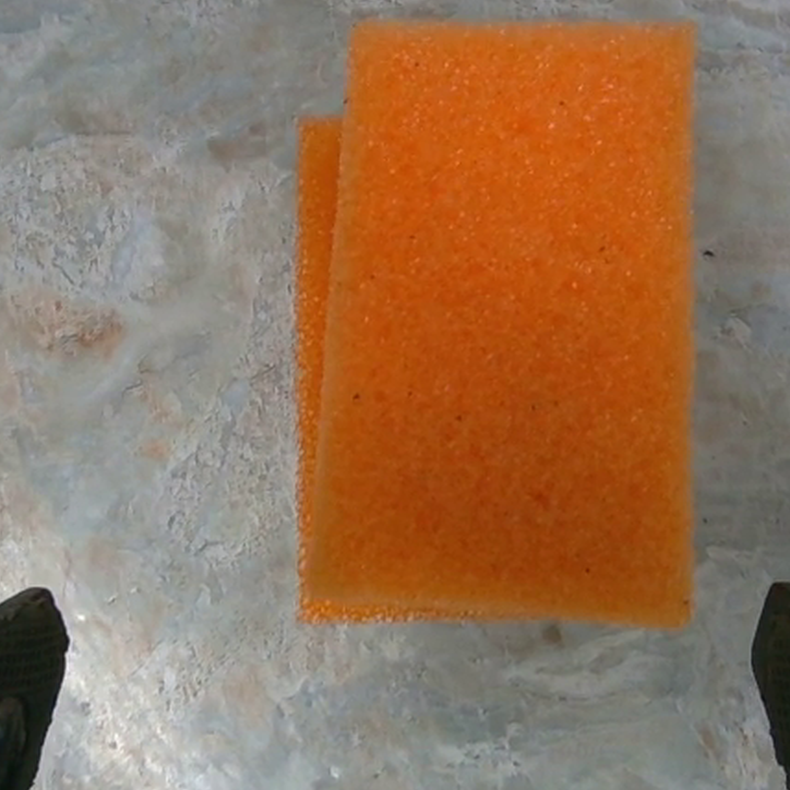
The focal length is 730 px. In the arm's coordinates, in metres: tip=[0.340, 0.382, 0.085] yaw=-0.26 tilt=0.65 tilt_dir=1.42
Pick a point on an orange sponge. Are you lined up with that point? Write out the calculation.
Orange sponge: pixel (501, 464)
Going straight down, the gripper lands at: (424, 595)
Error right in the image ≈ 0.014 m
Error up in the image ≈ 0.022 m
Image right, in the arm's axes = (cos(yaw), sin(yaw)) = (cos(-0.26), sin(-0.26)) = (0.966, -0.257)
Image up, in the arm's axes = (-sin(yaw), cos(yaw)) = (0.257, 0.966)
Move = error right × image right + error up × image up = 0.014 × (0.966, -0.257) + 0.022 × (0.257, 0.966) = (0.019, 0.018) m
New position = tip + move = (0.340, 0.382) + (0.019, 0.018) = (0.359, 0.400) m
Length of the move = √(0.019² + 0.018²) = 0.026 m
Lined up (within 0.02 m)? 0.026 ≥ 0.02, so no
